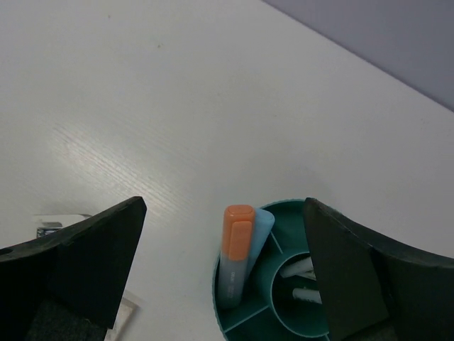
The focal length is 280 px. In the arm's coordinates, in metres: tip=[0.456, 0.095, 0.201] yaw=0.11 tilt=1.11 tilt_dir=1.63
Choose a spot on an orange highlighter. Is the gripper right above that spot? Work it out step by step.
Orange highlighter: at (238, 216)
Where the gripper would land: (214, 221)
Error right in the picture: about 0.015 m
Error up in the picture: about -0.003 m
Picture right, in the arm's axes = (cos(yaw), sin(yaw)) = (cos(0.11), sin(0.11)) = (0.994, 0.110)
Picture up, in the arm's axes = (-sin(yaw), cos(yaw)) = (-0.110, 0.994)
Move = error right * picture right + error up * picture up = 0.015 * (0.994, 0.110) + (-0.003) * (-0.110, 0.994) = (0.015, -0.001) m
Target = tip + move = (0.456, 0.095) + (0.015, -0.001) = (0.471, 0.094) m
Distance to move = sqrt(0.015^2 + (-0.001)^2) = 0.015 m
Lined up (within 0.02 m)? 0.015 < 0.02, so yes
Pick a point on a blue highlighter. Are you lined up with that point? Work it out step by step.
Blue highlighter: at (265, 219)
Where the gripper would land: (214, 221)
Error right in the picture: about 0.038 m
Error up in the picture: about -0.004 m
Picture right, in the arm's axes = (cos(yaw), sin(yaw)) = (cos(0.11), sin(0.11)) = (0.994, 0.110)
Picture up, in the arm's axes = (-sin(yaw), cos(yaw)) = (-0.110, 0.994)
Move = error right * picture right + error up * picture up = 0.038 * (0.994, 0.110) + (-0.004) * (-0.110, 0.994) = (0.038, 0.000) m
Target = tip + move = (0.456, 0.095) + (0.038, 0.000) = (0.494, 0.095) m
Distance to move = sqrt(0.038^2 + 0.000^2) = 0.038 m
Lined up (within 0.02 m)? 0.038 >= 0.02, so no
